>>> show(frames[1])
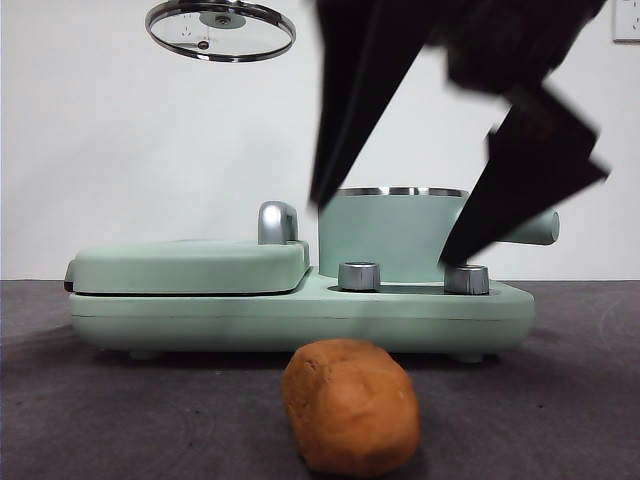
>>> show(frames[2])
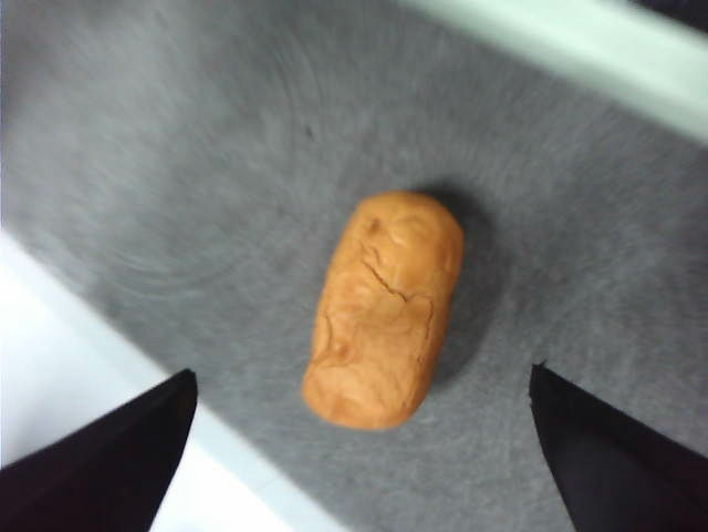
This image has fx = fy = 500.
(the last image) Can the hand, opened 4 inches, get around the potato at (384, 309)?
yep
